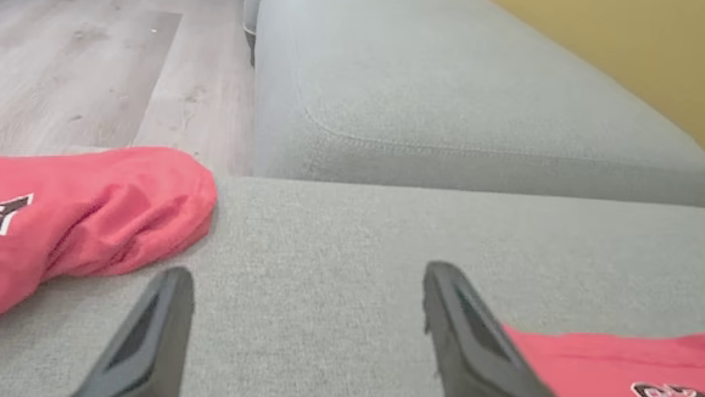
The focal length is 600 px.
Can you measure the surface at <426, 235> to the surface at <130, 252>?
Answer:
~19.6 centimetres.
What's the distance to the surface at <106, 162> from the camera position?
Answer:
~45.1 centimetres.
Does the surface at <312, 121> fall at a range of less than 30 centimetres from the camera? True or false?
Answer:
False.
